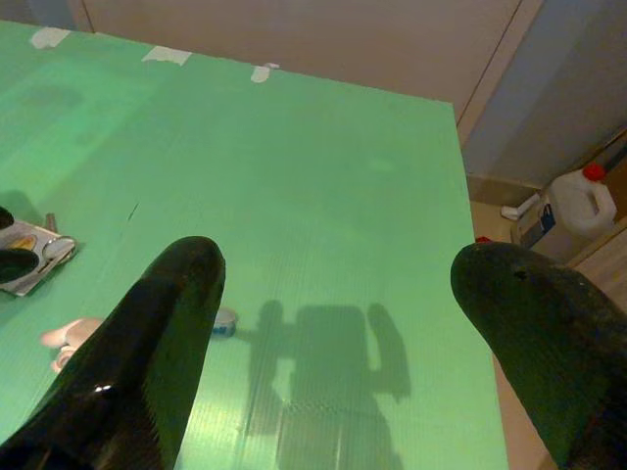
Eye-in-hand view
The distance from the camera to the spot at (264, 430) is 0.224 meters.
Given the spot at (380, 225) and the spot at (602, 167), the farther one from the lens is the spot at (602, 167).
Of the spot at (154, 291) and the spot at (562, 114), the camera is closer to the spot at (154, 291).
